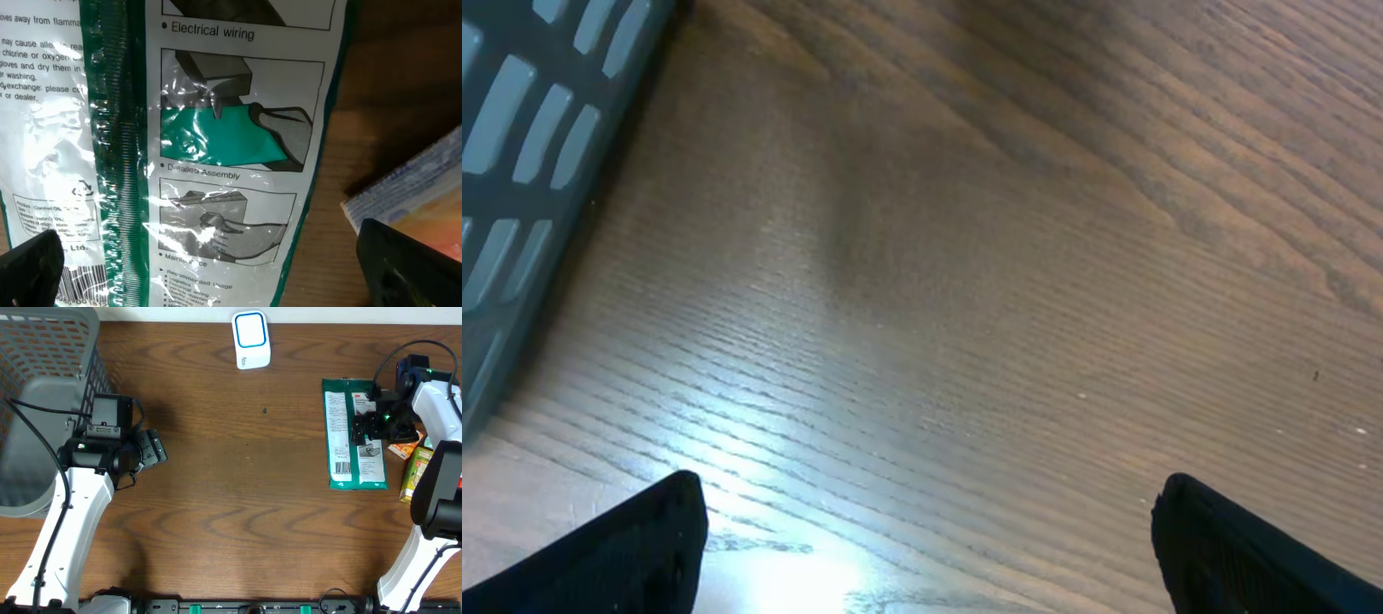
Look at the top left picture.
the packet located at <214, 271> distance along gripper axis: 0.02 metres
